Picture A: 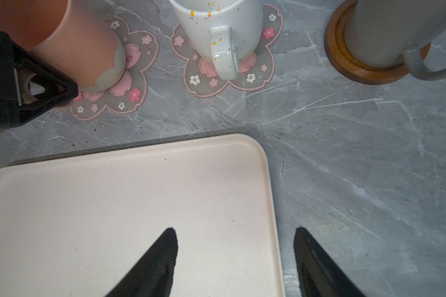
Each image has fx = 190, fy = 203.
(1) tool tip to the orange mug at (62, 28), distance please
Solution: About 22.5 centimetres
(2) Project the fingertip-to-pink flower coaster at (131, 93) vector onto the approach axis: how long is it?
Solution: About 19.3 centimetres
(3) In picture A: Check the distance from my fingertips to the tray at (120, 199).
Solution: About 19.9 centimetres
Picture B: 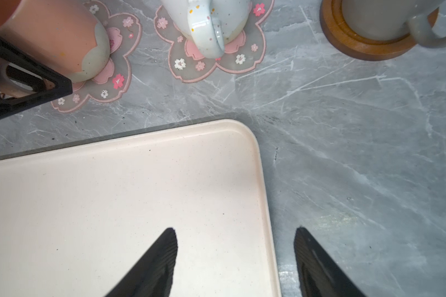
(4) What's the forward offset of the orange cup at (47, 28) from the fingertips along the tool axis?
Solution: About 14.2 centimetres
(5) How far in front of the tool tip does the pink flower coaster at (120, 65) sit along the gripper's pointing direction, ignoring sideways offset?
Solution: About 19.4 centimetres
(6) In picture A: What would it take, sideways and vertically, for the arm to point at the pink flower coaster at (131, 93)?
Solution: Left: 14.1 centimetres, up: 1.4 centimetres
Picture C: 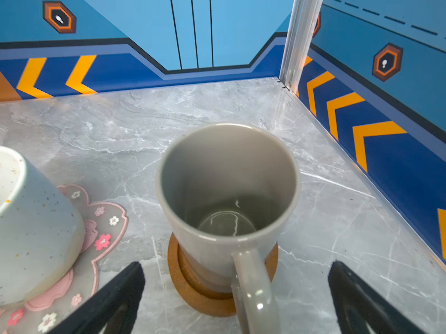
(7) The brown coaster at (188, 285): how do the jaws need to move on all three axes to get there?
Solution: Left: 4.0 centimetres, down: 7.7 centimetres, forward: 4.2 centimetres
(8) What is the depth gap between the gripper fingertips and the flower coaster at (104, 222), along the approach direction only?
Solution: About 9.9 centimetres
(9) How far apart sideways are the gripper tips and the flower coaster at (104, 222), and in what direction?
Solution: Left: 14.3 centimetres
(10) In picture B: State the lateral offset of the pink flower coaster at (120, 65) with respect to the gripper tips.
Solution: Left: 14.8 centimetres
